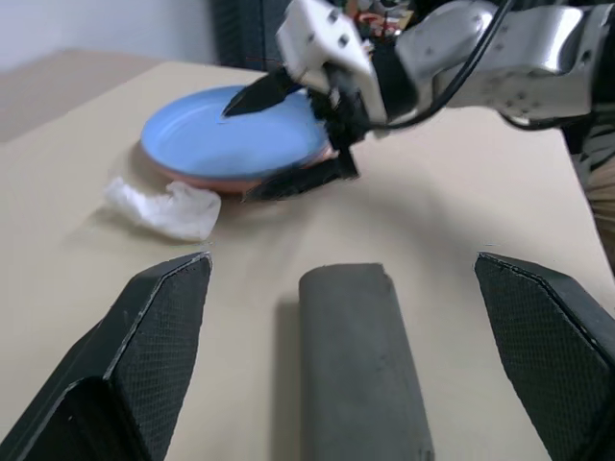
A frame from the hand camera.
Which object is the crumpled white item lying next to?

The round blue plate.

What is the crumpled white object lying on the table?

It appears to be a crumpled tissue or piece of cloth.

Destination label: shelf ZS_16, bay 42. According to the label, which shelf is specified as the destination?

Shelf ZS_16.

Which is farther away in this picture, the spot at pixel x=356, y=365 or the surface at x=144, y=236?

the surface at x=144, y=236

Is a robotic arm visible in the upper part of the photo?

Yes, it is.

